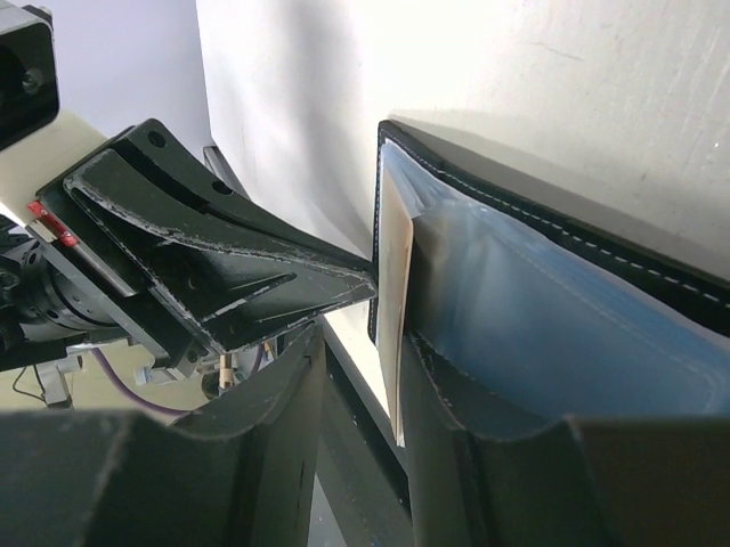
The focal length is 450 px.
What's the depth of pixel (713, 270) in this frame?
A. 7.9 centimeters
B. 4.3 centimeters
A

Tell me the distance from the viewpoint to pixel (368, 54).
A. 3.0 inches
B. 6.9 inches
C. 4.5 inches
B

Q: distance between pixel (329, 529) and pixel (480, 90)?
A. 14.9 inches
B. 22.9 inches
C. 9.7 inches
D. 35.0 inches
A

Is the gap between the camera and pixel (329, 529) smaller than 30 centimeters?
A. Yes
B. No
B

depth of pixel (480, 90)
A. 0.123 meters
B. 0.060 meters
A

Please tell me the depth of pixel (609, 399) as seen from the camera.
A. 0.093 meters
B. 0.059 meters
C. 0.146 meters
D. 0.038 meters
A

